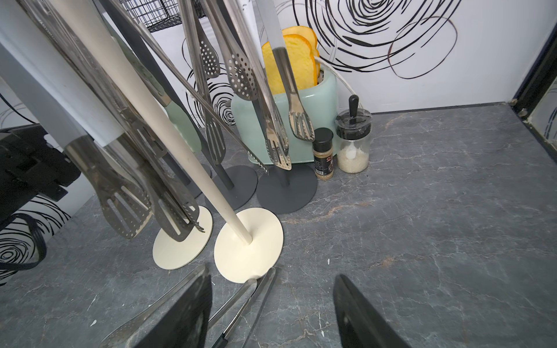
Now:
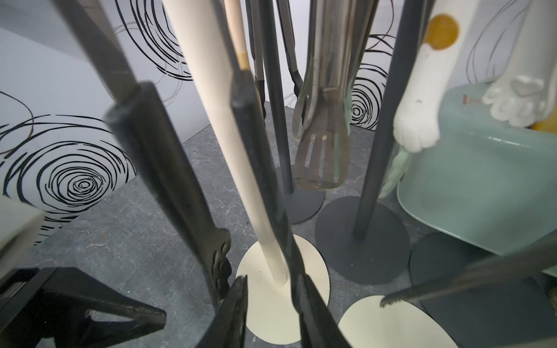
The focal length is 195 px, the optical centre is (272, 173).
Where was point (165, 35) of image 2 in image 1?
hidden
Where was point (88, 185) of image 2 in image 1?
[11, 255]
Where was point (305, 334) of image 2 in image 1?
moved
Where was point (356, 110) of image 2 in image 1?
[230, 114]
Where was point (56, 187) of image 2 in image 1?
out of view
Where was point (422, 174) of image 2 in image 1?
[242, 136]
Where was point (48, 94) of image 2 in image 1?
out of view
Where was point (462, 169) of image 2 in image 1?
[248, 125]
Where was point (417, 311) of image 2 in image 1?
[258, 209]
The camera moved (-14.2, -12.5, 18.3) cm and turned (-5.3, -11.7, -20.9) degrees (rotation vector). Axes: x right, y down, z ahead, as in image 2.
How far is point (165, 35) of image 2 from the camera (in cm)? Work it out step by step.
In image 1: hidden, so can't triangulate
Depth: about 51.9 cm
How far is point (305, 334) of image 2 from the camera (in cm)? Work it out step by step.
In image 1: it moved, so can't triangulate
Depth: about 7.8 cm
